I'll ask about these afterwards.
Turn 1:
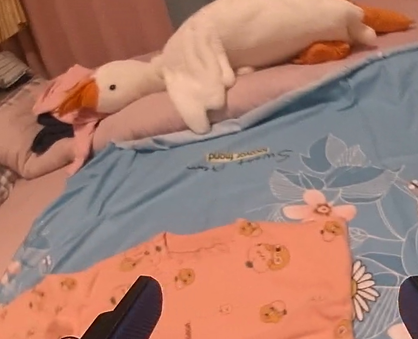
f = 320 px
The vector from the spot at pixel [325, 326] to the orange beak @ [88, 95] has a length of 76.1 centimeters.
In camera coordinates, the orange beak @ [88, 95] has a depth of 78.6 centimeters.
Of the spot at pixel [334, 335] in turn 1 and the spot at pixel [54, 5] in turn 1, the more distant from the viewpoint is the spot at pixel [54, 5] in turn 1.
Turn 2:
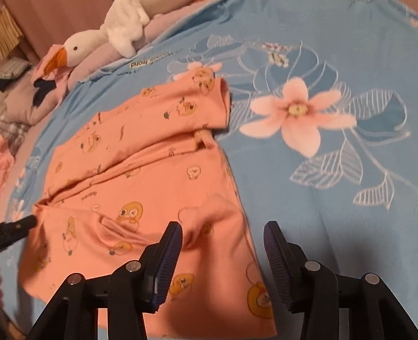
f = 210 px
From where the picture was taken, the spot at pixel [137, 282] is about 7.0 centimeters away.
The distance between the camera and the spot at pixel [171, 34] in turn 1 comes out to 141.3 centimeters.
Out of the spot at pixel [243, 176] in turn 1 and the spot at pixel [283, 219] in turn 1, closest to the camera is the spot at pixel [283, 219] in turn 1.
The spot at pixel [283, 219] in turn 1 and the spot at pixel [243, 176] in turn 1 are 12.7 centimeters apart.
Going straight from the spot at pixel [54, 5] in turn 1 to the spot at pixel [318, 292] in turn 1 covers 173.6 centimeters.
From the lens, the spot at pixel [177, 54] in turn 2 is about 41.0 centimeters away.
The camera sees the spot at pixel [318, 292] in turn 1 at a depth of 26.8 centimeters.
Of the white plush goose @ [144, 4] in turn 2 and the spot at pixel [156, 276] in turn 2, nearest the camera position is the spot at pixel [156, 276] in turn 2.
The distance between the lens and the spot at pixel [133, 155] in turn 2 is 23.1 centimeters.
